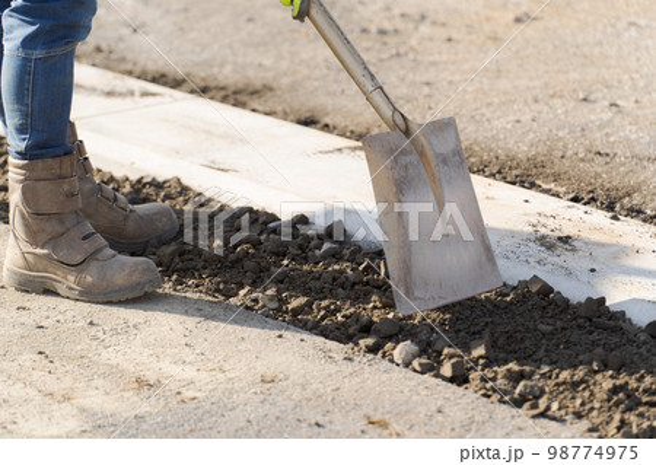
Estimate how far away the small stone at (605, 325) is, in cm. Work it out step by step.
Opposite edges: (591, 322), (620, 327)
Actual size ≈ 9.7 cm
Size in the image = √((620 − 591)² + (327 − 322)²) = 29 px
Focal length ≈ 1860 px
Depth = focal length × actual size / size in the image = 1860 × 9.7 / 29 = 622.1 cm
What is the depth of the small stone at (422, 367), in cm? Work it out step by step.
Opposite edges: (411, 362), (434, 369)
Actual size ≈ 7.3 cm
Size in the image = √((434 − 411)² + (369 − 362)²) = 24 px
Depth = focal length × actual size / size in the image = 1860 × 7.3 / 24 = 565.8 cm
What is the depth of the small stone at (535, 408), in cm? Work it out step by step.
Opposite edges: (521, 410), (549, 401)
Actual size ≈ 8.4 cm
Size in the image = √((549 − 521)² + (410 − 401)²) = 29 px
Depth = focal length × actual size / size in the image = 1860 × 8.4 / 29 = 538.8 cm
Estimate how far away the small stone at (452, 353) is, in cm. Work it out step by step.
Opposite edges: (441, 355), (462, 353)
Actual size ≈ 6.5 cm
Size in the image = √((462 − 441)² + (355 − 353)²) = 21 px
Depth = focal length × actual size / size in the image = 1860 × 6.5 / 21 = 575.7 cm
